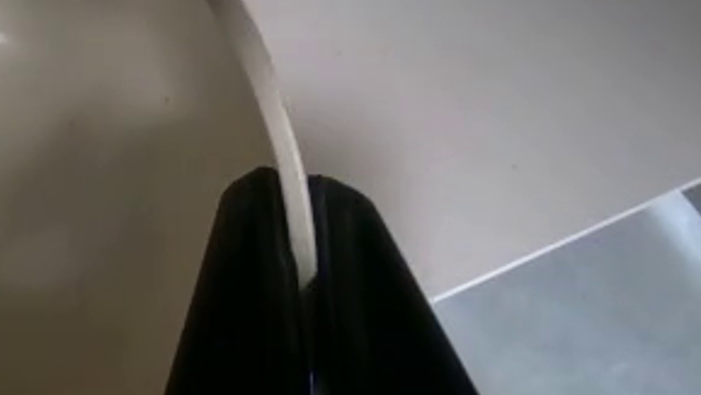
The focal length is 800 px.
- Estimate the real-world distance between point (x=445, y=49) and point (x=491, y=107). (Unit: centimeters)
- ~1.8 centimeters.
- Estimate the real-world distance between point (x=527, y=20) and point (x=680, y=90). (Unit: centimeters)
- ~3.9 centimeters.
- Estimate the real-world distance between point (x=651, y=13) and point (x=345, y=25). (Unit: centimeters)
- ~7.1 centimeters.
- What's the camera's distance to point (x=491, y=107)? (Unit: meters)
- ~0.199 meters.
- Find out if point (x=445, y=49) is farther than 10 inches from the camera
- Nope.
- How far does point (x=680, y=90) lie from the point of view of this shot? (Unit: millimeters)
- ~198 millimeters.
